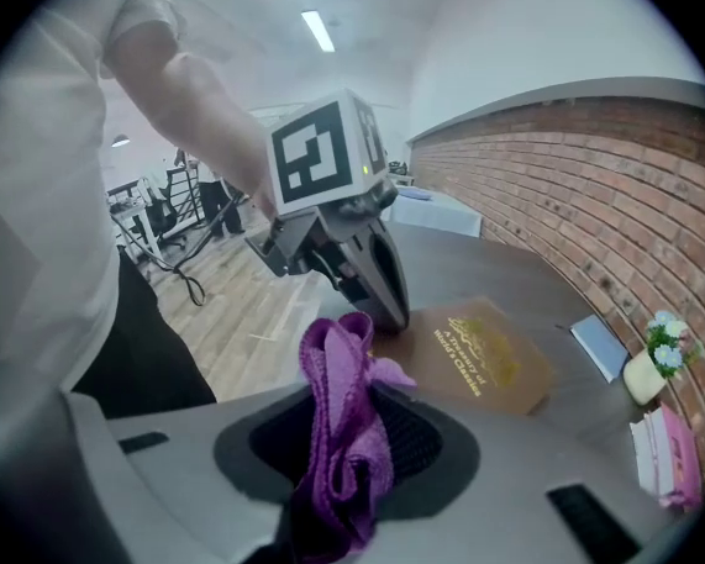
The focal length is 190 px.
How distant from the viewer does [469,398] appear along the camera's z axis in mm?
129

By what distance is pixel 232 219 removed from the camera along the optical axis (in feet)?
7.520

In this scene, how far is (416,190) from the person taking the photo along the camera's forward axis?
4.108ft

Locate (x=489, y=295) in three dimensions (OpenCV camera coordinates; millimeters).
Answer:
(279, 25, 333)

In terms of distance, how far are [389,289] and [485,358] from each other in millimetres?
128

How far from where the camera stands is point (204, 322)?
107.0 cm

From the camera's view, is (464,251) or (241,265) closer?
(464,251)

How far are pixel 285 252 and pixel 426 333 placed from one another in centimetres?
16.0

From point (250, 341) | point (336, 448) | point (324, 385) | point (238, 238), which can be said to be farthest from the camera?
point (238, 238)

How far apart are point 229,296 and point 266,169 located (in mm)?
1503

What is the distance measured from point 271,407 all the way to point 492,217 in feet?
4.357

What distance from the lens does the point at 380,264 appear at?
19.5 centimetres

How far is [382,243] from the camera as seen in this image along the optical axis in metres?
0.181

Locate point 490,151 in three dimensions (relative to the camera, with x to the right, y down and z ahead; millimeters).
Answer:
(908, -865, 929)

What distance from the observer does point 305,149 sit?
98 millimetres

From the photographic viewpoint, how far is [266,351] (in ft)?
3.198

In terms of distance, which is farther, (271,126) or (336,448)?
(271,126)

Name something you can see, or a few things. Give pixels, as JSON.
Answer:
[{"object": "cloth", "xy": [336, 375]}]
